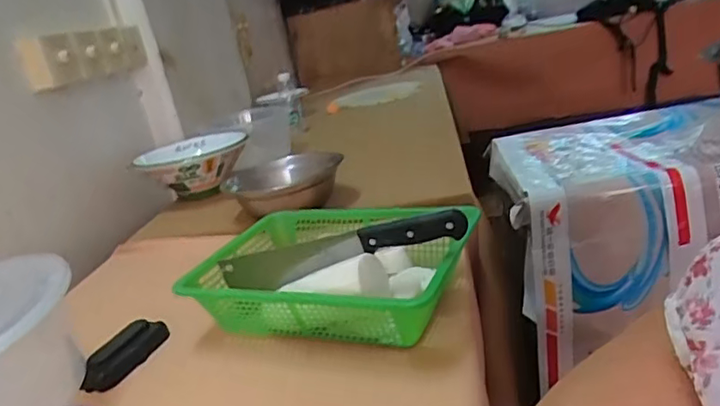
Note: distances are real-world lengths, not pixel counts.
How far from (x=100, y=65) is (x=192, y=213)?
362mm

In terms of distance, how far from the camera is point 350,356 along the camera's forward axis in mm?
557

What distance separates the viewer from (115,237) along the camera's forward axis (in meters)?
1.126

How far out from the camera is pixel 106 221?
112.6 cm

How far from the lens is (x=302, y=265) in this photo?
2.081 feet

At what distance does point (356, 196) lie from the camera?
1.033m

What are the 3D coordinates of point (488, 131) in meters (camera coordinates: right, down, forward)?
(0.595, -0.332, 2.653)

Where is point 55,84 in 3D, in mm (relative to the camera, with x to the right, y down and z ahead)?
(-529, -205, 995)

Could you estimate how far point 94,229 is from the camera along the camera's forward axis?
1102 millimetres

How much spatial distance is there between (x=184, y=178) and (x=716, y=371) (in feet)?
3.265

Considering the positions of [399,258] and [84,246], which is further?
[84,246]

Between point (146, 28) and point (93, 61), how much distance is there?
0.831ft

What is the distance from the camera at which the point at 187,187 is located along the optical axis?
1.143 meters

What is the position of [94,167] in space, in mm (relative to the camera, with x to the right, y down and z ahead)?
(-522, -70, 1125)

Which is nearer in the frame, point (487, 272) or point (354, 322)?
point (354, 322)

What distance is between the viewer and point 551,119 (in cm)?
259.9

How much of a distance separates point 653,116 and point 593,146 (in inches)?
5.51

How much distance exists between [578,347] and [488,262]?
0.550 ft

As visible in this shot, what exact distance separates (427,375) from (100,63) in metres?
0.899

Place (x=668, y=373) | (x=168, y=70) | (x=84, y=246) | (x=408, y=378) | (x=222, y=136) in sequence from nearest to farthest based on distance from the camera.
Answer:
(x=668, y=373), (x=408, y=378), (x=84, y=246), (x=222, y=136), (x=168, y=70)

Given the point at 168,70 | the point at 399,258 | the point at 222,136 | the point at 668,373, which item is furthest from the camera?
the point at 168,70

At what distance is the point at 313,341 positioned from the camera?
597mm

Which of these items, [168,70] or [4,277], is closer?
[4,277]
